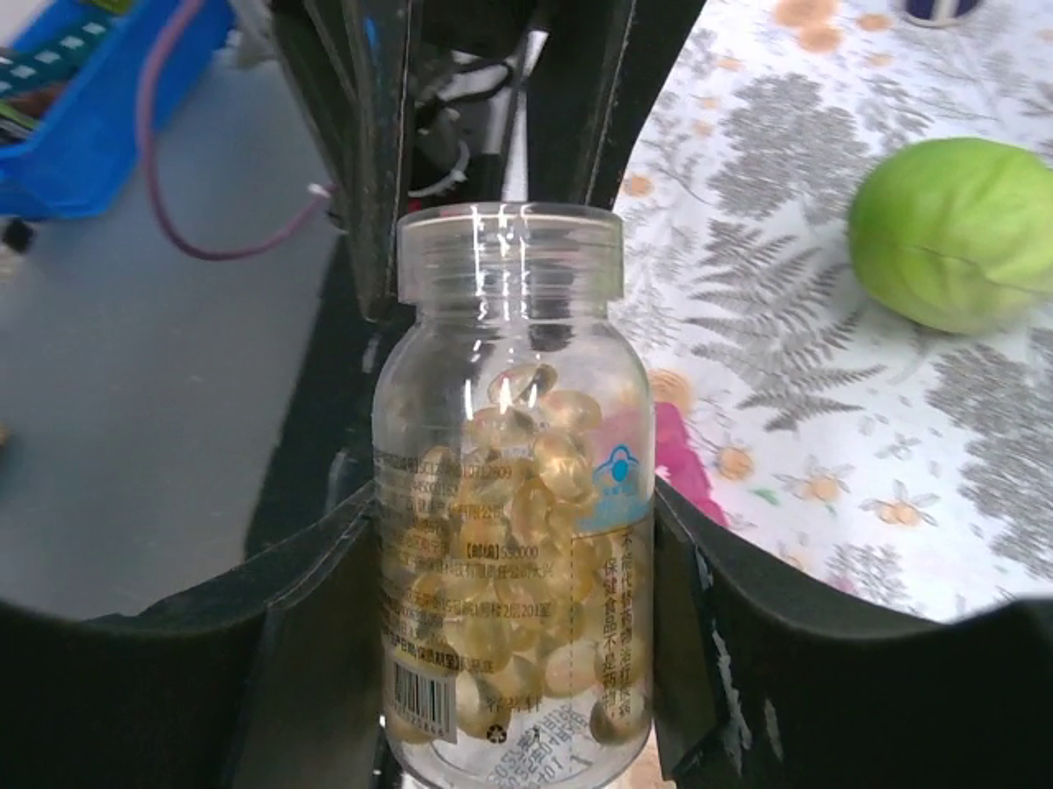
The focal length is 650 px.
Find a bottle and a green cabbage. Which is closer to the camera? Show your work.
Bottle: at (514, 410), depth ~ 9.7 cm
Green cabbage: at (951, 214), depth ~ 27.2 cm
Depths: 9.7 < 27.2
Answer: bottle
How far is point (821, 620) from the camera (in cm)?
6.5
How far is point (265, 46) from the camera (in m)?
0.71
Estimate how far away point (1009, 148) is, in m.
0.28
